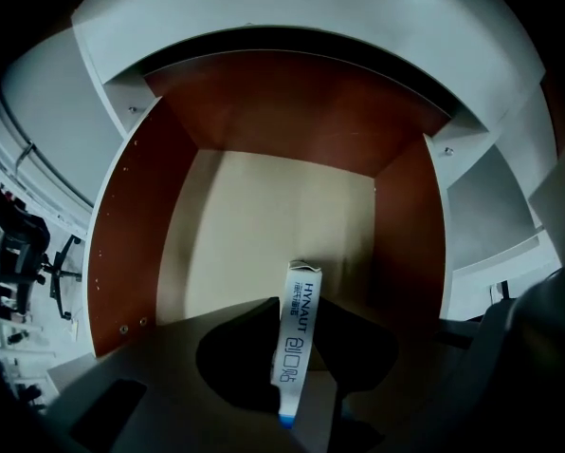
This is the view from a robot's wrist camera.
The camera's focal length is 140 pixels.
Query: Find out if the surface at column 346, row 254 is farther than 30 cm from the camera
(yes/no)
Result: No
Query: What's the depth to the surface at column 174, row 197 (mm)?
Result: The depth is 172 mm.
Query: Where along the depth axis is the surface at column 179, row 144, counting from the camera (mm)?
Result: Maybe 155 mm.
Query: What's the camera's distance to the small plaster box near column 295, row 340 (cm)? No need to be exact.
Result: It's roughly 8 cm from the lens.
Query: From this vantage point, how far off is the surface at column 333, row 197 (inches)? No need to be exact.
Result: 7 in, roughly.
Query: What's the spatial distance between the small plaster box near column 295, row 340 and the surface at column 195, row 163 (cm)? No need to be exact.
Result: Close to 24 cm.
